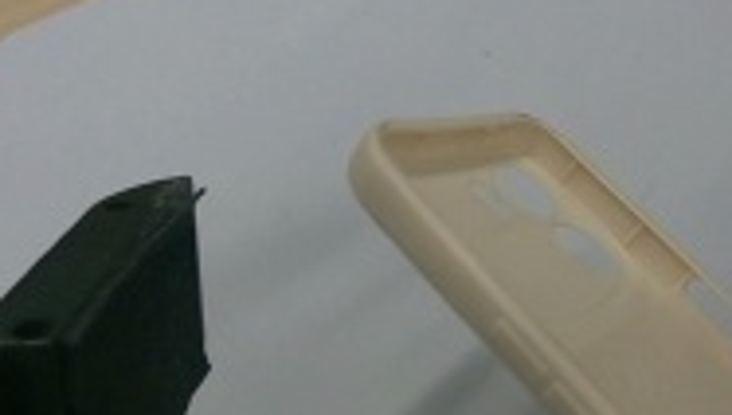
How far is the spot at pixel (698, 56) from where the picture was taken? 35.8 centimeters
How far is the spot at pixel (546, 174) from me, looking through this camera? 22.1 centimeters
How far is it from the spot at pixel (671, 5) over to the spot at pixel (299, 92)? 17.8 centimeters
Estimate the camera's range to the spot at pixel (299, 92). 33.5 centimeters
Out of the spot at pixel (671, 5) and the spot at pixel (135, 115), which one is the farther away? the spot at pixel (671, 5)
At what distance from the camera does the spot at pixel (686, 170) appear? 31.9 centimeters
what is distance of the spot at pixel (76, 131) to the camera 31.7 centimeters
